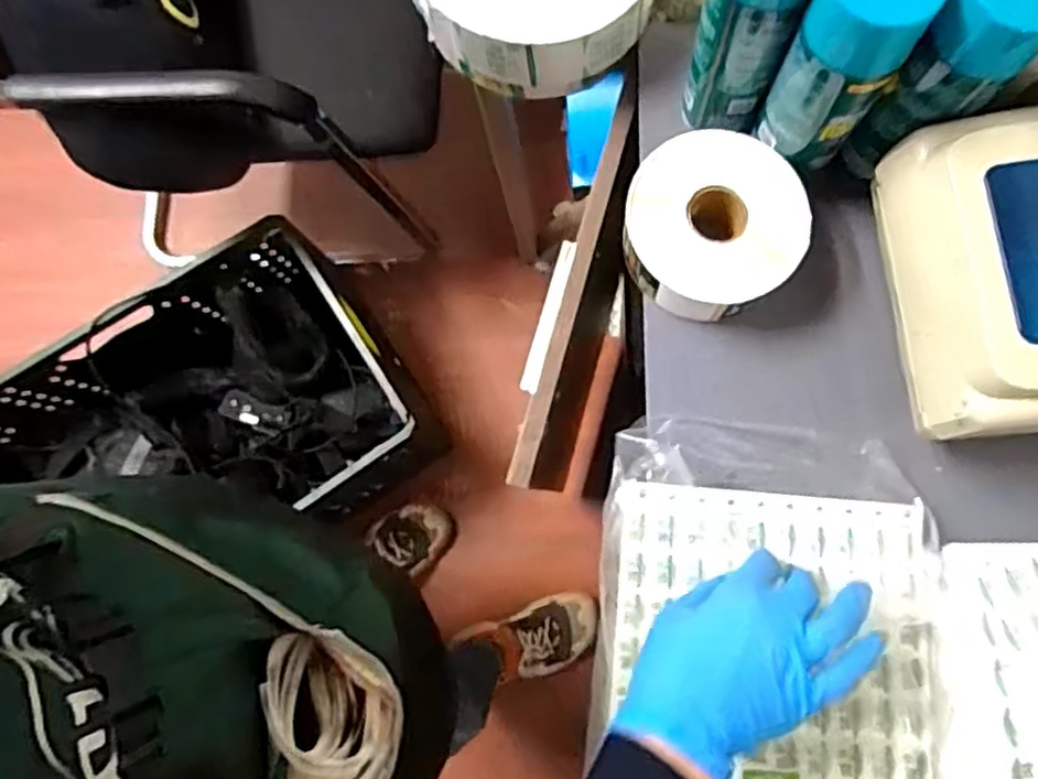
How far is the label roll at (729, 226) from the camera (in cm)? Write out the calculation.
Opposite edges: (717, 130), (717, 321)
Real size ≈ 14.6 cm
Size in the image = 321 - 130 = 191 px
Focal length ≈ 760 px
Distance = focal length · real size / size in the image = 760 · 14.6 / 191 = 58.1 cm
